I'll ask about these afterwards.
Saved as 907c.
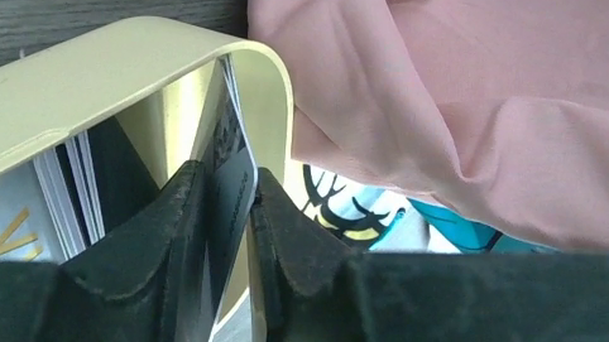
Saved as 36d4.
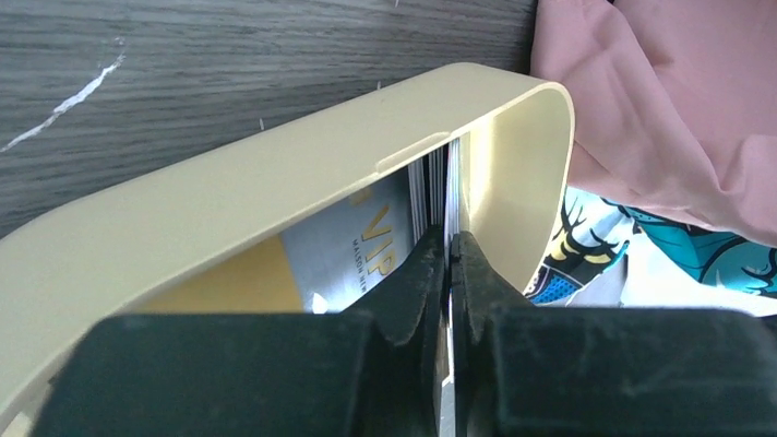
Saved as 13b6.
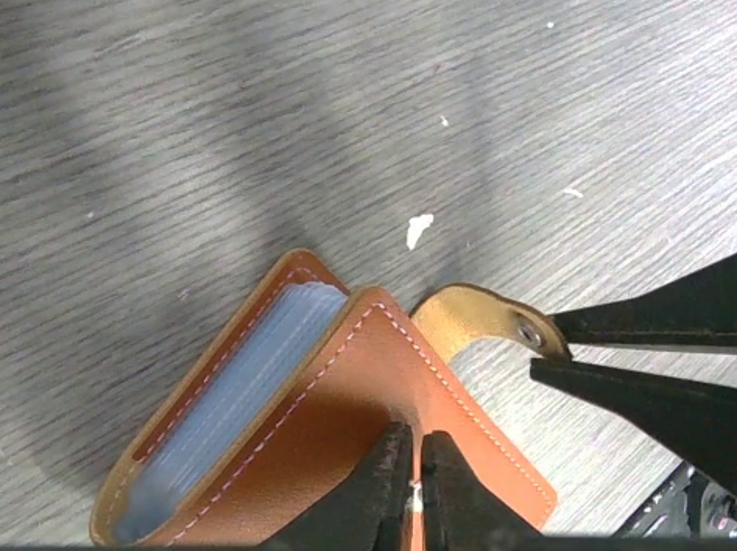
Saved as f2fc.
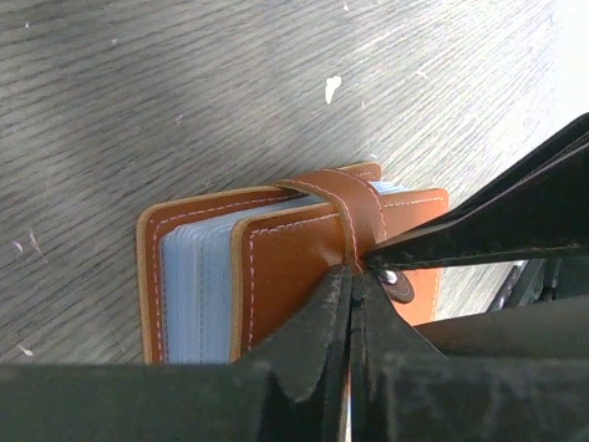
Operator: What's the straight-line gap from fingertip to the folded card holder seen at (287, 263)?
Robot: 2.7 centimeters.
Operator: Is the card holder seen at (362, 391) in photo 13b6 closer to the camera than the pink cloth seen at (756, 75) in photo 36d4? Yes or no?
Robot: Yes.
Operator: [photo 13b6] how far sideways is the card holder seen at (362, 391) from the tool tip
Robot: Left: 1.0 centimeters.
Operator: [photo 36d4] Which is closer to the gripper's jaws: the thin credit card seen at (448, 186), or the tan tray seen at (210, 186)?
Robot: The thin credit card.
